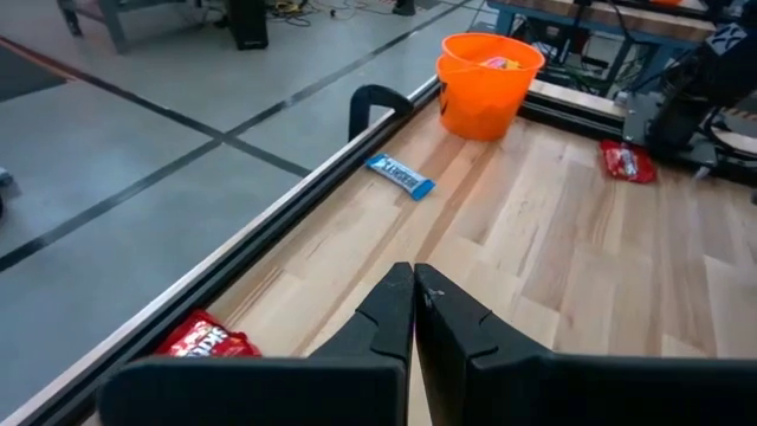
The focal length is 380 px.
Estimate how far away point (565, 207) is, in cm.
47.8
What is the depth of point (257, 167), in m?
1.935
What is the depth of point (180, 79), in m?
2.593
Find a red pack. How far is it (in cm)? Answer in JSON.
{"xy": [627, 161], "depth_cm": 55.2}
